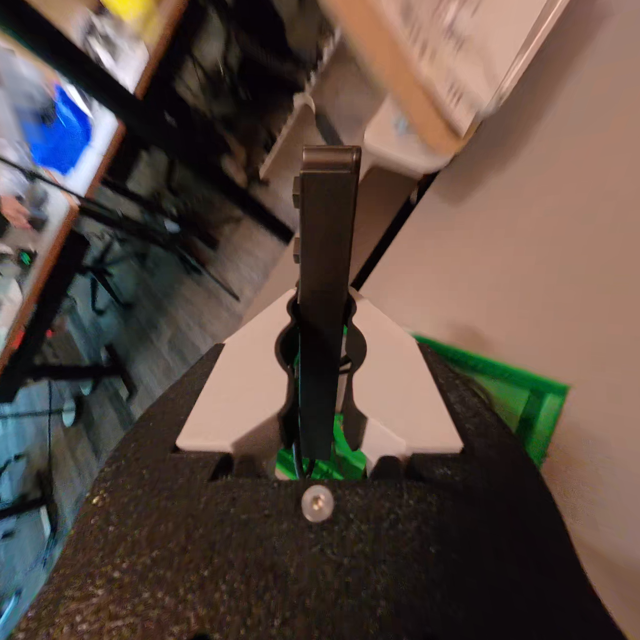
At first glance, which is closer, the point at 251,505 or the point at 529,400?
the point at 251,505

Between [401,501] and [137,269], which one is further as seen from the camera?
[137,269]

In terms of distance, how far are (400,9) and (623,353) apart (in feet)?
1.295

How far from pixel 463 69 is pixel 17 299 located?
1704 mm

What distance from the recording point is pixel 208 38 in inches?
77.88

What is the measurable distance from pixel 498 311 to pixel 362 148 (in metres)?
0.357

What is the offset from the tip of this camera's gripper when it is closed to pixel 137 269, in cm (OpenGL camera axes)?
(-144.2, 38.4, -196.5)

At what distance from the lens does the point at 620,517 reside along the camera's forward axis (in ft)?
0.870

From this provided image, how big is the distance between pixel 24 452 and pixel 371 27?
3.896 m

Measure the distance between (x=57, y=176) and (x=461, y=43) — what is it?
167.4 centimetres

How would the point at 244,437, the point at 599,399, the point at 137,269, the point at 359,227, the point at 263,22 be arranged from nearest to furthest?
the point at 244,437 → the point at 599,399 → the point at 359,227 → the point at 263,22 → the point at 137,269

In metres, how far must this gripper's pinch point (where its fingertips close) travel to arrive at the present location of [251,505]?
0.115

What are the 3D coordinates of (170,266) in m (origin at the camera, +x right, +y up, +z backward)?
(-1.065, 0.380, -1.917)

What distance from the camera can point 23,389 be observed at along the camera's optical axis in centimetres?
275.3

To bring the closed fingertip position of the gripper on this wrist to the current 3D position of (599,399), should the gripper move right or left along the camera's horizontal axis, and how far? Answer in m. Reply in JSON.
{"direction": "right", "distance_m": 0.298}

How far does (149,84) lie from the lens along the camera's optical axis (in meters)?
1.105

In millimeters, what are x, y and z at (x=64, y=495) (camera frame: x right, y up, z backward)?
(-1962, -1352, -2064)

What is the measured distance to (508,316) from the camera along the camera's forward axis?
337 millimetres

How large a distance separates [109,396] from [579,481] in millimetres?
2560

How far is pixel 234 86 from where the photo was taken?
1806 millimetres

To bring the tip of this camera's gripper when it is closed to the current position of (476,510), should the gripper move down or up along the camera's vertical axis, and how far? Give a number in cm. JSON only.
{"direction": "down", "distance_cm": 5.1}

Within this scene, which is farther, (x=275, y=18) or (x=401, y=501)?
(x=275, y=18)

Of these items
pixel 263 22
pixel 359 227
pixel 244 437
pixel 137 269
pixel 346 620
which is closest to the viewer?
pixel 346 620

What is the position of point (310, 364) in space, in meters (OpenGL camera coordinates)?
(-0.005, -0.021, -0.127)

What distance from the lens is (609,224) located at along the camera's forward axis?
30.6 cm

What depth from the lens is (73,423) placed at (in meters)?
2.190

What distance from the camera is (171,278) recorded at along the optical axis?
188.9 cm
